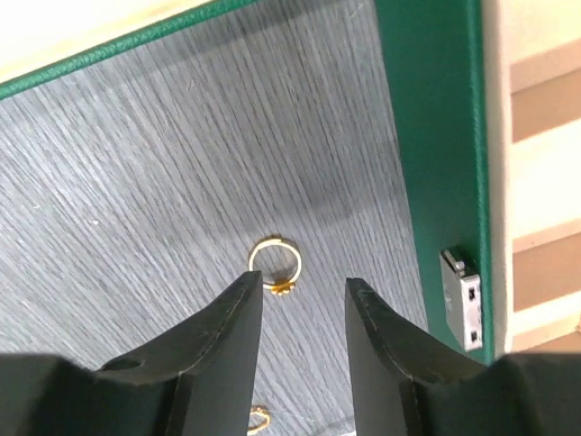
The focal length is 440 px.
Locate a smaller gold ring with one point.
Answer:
(257, 418)

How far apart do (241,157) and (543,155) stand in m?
0.117

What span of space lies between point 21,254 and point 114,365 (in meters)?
0.106

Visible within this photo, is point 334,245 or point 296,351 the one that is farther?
point 296,351

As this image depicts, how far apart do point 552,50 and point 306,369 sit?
0.557 ft

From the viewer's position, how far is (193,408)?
0.206 feet

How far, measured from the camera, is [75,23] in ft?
0.394

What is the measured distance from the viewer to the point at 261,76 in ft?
0.459

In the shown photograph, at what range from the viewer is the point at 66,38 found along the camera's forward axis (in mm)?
122

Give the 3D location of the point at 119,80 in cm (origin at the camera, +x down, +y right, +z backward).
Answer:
(-4.1, -5.1, -13.4)

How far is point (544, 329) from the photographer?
223 millimetres

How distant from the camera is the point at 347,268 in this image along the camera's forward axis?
0.612ft

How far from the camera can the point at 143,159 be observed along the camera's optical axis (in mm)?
147

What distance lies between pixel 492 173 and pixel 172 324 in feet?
0.458

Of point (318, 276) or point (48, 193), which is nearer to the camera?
point (48, 193)

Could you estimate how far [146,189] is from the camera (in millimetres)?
153

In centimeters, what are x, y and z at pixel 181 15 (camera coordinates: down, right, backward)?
(-4.8, -2.6, -10.7)

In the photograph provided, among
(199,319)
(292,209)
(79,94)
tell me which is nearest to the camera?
(199,319)
